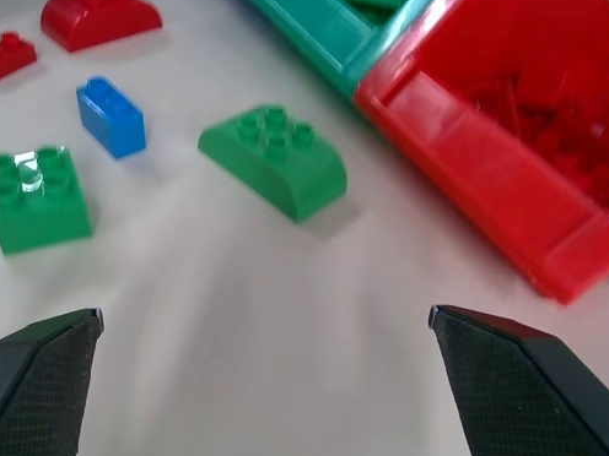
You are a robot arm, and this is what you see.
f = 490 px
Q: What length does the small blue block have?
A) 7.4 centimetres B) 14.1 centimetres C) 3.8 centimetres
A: C)
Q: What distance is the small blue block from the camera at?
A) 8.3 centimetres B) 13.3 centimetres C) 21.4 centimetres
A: C)
